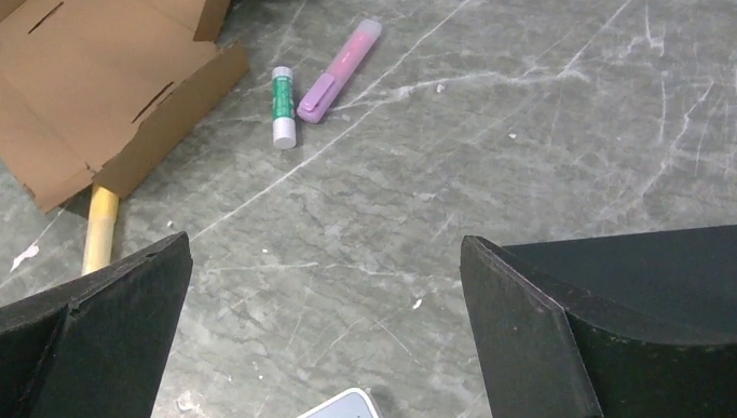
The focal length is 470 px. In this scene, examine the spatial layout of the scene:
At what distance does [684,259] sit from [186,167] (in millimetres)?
393

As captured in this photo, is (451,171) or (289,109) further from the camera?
(289,109)

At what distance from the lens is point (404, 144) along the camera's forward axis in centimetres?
39.3

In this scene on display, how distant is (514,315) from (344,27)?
0.413 m

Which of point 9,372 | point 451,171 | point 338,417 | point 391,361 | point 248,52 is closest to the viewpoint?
point 9,372

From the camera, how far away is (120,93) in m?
0.488

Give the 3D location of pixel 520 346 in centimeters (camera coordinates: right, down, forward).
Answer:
(3.2, 2.9, 10.2)

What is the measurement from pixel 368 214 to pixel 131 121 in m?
0.279

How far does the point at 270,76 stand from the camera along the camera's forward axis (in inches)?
17.86

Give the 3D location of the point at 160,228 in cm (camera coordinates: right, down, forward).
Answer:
(-18.6, 1.7, 40.8)

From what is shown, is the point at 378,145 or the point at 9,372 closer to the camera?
the point at 9,372

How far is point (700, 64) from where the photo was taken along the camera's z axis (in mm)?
371

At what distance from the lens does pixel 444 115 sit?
0.396 m

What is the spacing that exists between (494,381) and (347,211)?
0.871ft

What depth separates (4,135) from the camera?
48.8 cm

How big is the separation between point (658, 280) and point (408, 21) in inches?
11.97

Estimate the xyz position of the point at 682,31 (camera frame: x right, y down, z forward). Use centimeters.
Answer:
(25.4, -14.4, 38.5)

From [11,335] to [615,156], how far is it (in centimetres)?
37.6

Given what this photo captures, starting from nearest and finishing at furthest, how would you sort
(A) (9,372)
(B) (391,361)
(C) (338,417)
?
(A) (9,372)
(C) (338,417)
(B) (391,361)

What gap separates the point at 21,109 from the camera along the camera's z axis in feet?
1.672

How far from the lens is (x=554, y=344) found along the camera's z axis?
0.087 m

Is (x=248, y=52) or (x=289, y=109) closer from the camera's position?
(x=289, y=109)

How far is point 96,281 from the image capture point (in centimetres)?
10.0
